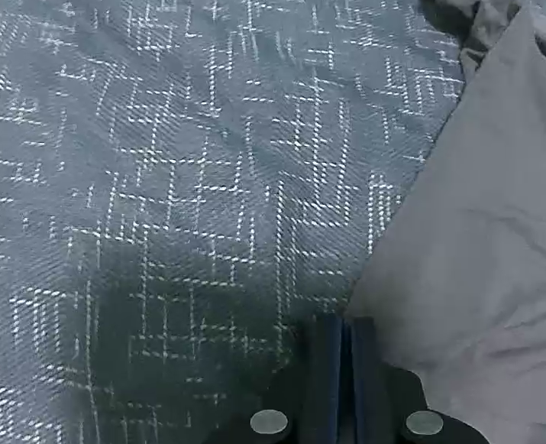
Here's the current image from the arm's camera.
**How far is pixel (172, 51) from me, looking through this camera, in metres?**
roughly 0.140 m

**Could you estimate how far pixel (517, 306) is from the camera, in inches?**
roughly 5.3 in

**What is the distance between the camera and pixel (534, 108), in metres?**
roughly 0.160 m

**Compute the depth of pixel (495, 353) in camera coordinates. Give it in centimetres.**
roughly 13.2 cm

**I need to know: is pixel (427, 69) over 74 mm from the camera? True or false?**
true

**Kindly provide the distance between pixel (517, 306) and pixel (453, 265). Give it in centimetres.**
roughly 2.6 cm

